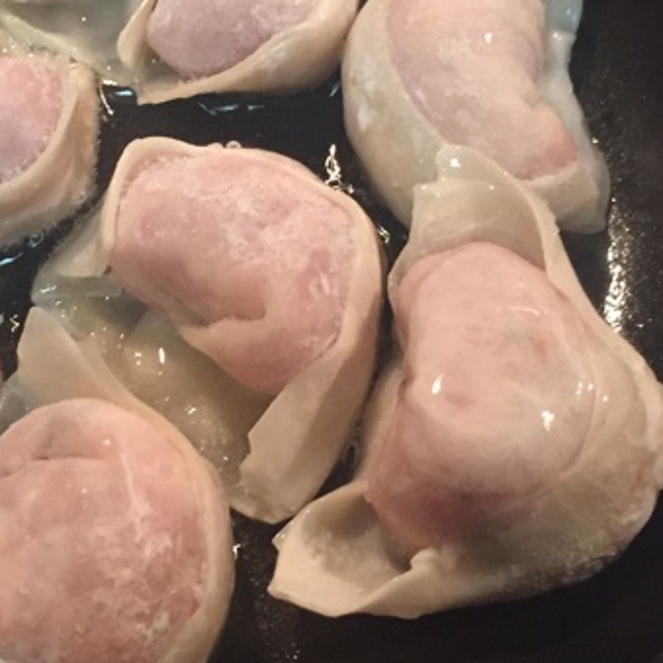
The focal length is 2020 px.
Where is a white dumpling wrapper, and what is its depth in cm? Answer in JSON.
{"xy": [556, 513], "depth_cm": 29.7}
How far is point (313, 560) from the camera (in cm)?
30.9
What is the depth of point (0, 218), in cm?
33.9
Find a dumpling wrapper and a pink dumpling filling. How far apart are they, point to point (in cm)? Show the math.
Dumpling wrapper: at (486, 423), depth: about 29.3 cm
Pink dumpling filling: at (75, 548), depth: about 29.2 cm
Difference across the image: about 6.2 cm
Depth difference = 29.3 - 29.2 = 0.1 cm
Distance = sqrt(difference across the image^2 + depth difference^2) = sqrt(6.2^2 + 0.1^2) = 6.2 cm
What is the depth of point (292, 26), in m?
0.347
